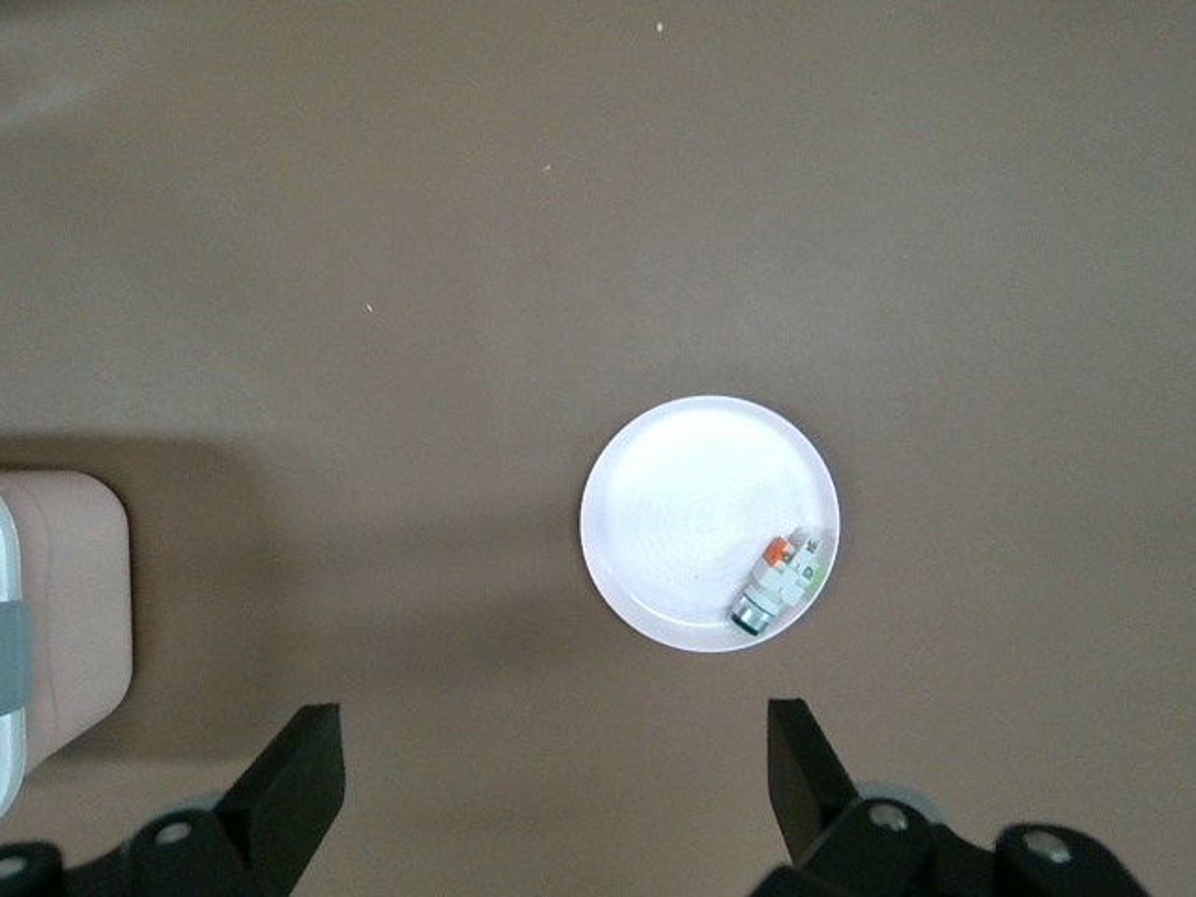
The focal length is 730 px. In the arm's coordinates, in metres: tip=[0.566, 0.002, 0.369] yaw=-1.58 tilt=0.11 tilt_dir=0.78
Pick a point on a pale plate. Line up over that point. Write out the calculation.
Pale plate: pixel (707, 477)
Going straight down, the gripper lands at: (623, 514)
Offset right in the image ≈ 0.061 m
Offset up in the image ≈ 0.027 m
Image right, in the arm's axes = (cos(yaw), sin(yaw)) = (cos(-1.58), sin(-1.58)) = (-0.009, -1.000)
Image up, in the arm's axes = (-sin(yaw), cos(yaw)) = (1.000, -0.009)
Move = offset right × image right + offset up × image up = 0.061 × (-0.009, -1.000) + 0.027 × (1.000, -0.009) = (0.026, -0.061) m
New position = tip + move = (0.566, 0.002) + (0.026, -0.061) = (0.592, -0.059) m
Length of the move = √(0.026² + (-0.061)²) = 0.066 m
Lined up to begin with (within 0.02 m)? 0.066 ≥ 0.02, so no
